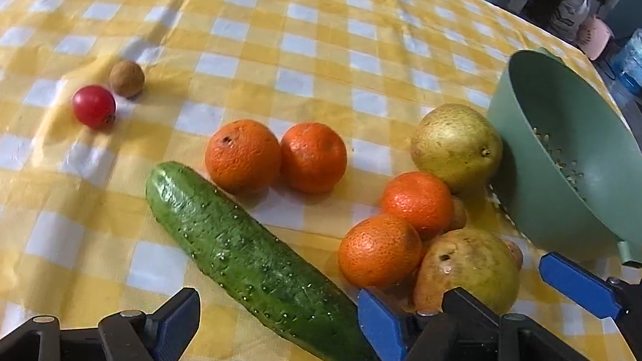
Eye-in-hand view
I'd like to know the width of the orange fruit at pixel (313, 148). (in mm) 39 mm.
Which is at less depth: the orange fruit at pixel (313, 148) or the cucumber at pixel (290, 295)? The cucumber.
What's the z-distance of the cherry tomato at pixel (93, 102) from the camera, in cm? 23.3 cm.
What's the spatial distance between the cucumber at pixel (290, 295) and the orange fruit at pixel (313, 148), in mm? 90 mm.
